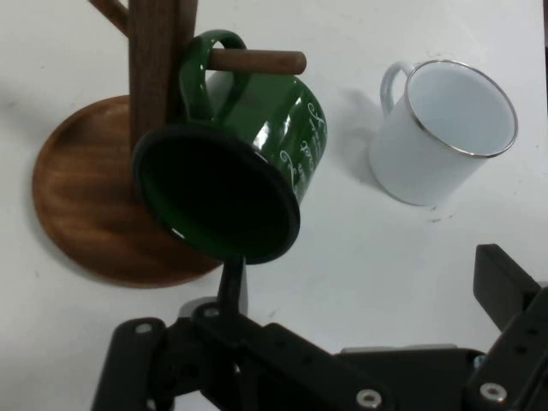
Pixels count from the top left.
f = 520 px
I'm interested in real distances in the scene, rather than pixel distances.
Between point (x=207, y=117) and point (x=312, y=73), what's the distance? 25.1 cm
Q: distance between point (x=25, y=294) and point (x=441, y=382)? 26.4 cm
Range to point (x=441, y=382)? 10.6 cm
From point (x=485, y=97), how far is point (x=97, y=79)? 28.4 cm
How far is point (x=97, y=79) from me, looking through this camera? 38.1 cm
